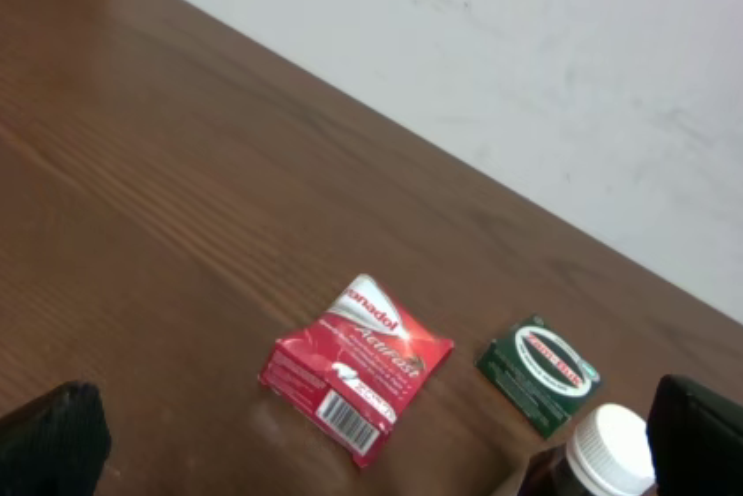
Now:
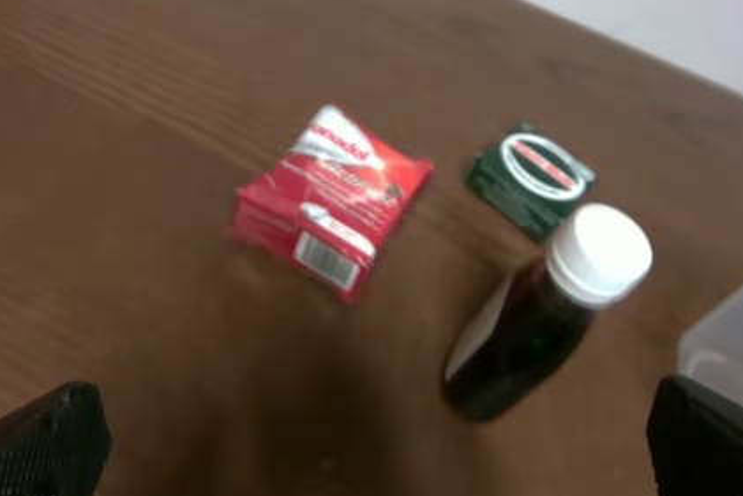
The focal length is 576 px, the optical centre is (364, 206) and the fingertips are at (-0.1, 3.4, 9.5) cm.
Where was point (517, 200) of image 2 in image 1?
[528, 390]
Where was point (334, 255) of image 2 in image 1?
[357, 417]
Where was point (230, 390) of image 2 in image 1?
out of view
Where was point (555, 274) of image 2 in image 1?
[575, 468]
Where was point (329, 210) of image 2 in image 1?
[358, 373]
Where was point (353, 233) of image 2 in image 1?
[379, 400]
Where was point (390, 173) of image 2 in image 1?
[415, 347]
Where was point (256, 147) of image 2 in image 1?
[292, 302]
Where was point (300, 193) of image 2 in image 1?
[334, 353]
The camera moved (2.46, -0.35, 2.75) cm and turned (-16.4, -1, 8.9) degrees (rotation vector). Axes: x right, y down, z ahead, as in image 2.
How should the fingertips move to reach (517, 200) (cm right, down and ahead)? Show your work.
Match in image 1: (528, 390)
Lens distortion: small
With the camera's turn undone = (528, 390) rotated by (16.4, 1, -8.9) degrees = (545, 193)
Disparity in x = 545 − 517 = 28 px
Pixels from centre = 545 − 364 = 181 px
Depth = (focal length × move right − pixels from centre × move ahead) / disparity = (576 × 2.46 − 181 × 2.75) / 28 = (1416.96 − 497.75) / 28 = 919.21 / 28 = 32.8 cm
Right of the camera = (x − centre x) × depth / focal length = (517 − 364) × 32.8 / 576 = 8.7 cm
Down from the camera = (y − centre y) × depth / focal length = (200 − 206) × 32.8 / 576 = -0.3 cm
Offset = (right, down, depth) − fingertips = (8.7, -0.3, 32.8) − (-0.1, 3.4, 9.5) = (8.8, -3.7, 23.3) cm
Between the fingers? no
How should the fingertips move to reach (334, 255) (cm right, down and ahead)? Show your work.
Match in image 1: (357, 417)
Lens distortion: small
With the camera's turn undone = (357, 417) rotated by (16.4, 1, -8.9) degrees = (386, 242)
Disparity in x = 386 − 334 = 52 px
Pixels from centre = 386 − 364 = 22 px
Depth = (focal length × move right − pixels from centre × move ahead) / disparity = (576 × 2.46 − 22 × 2.75) / 52 = (1416.96 − 60.5) / 52 = 1356.46 / 52 = 26.1 cm
Right of the camera = (x − centre x) × depth / focal length = (334 − 364) × 26.1 / 576 = -1.4 cm
Down from the camera = (y − centre y) × depth / focal length = (255 − 206) × 26.1 / 576 = 2.2 cm
Offset = (right, down, depth) − fingertips = (-1.4, 2.2, 26.1) − (-0.1, 3.4, 9.5) = (-1.3, -1.2, 16.6) cm
Between the fingers? no
